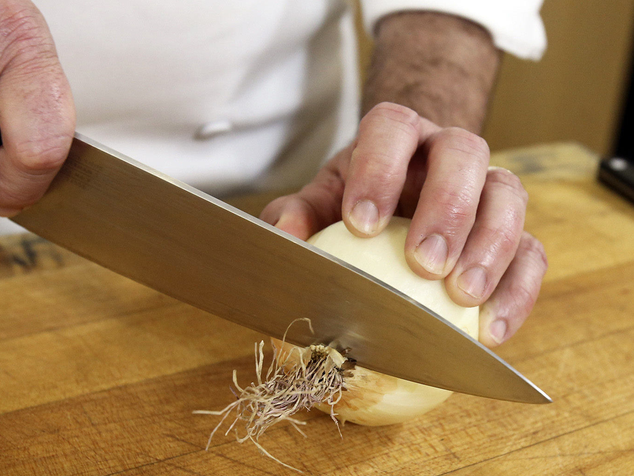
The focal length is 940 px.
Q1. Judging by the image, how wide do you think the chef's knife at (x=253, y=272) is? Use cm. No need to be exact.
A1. 4 centimetres

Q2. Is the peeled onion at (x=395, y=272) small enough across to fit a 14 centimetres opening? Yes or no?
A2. Yes

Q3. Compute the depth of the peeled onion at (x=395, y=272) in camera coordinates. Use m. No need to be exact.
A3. 0.39 metres

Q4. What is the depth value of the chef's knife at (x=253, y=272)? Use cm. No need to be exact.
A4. 39 centimetres

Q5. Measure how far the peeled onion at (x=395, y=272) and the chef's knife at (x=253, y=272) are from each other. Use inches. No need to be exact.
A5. 2 inches

